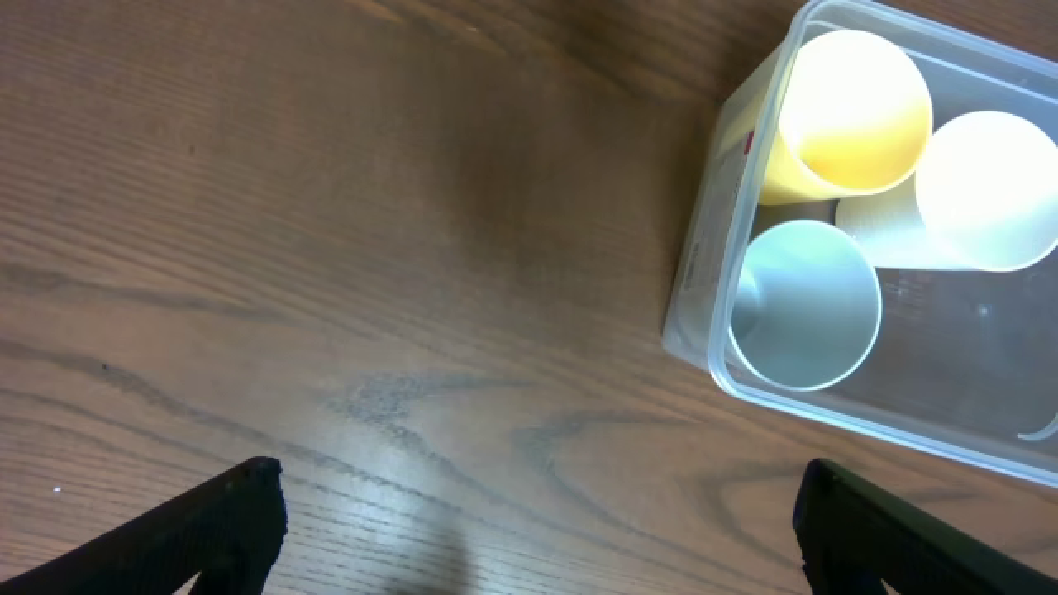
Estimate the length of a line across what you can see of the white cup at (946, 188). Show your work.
True size ~ 6.9 cm
Edge pixels: (946, 124), (946, 268)
Size in the image = 268 - 124 = 144 px
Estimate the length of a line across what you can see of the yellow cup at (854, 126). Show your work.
True size ~ 7.8 cm
Edge pixels: (837, 198), (876, 35)
Size in the image = sqrt((876 - 837)**2 + (198 - 35)**2) = 168 px
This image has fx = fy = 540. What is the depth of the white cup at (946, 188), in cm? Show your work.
Distance = focal length * true size / size in the image = 540 * 6.9 / 144 = 25.9 cm
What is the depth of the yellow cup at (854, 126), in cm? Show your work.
Distance = focal length * true size / size in the image = 540 * 7.8 / 168 = 25.1 cm
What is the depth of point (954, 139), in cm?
25.1
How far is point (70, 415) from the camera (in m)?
0.287
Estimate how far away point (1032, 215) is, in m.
0.253
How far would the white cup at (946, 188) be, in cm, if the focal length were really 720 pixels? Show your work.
Distance = focal length * true size / size in the image = 720 * 6.9 / 144 = 34.5 cm
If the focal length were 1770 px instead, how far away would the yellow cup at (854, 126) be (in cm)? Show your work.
Distance = focal length * true size / size in the image = 1770 * 7.8 / 168 = 82.2 cm
